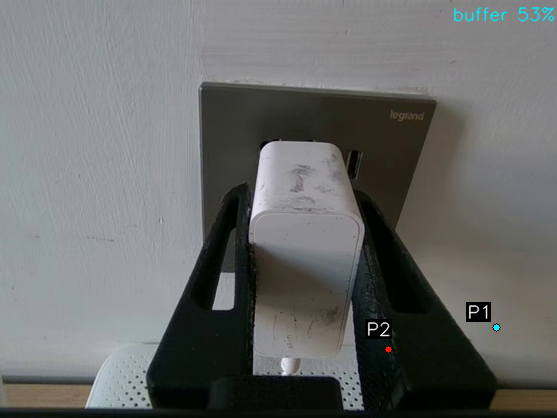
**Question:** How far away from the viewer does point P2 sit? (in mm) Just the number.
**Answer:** 73

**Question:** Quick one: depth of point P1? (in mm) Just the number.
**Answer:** 230

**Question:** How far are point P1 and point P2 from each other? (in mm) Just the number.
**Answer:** 196

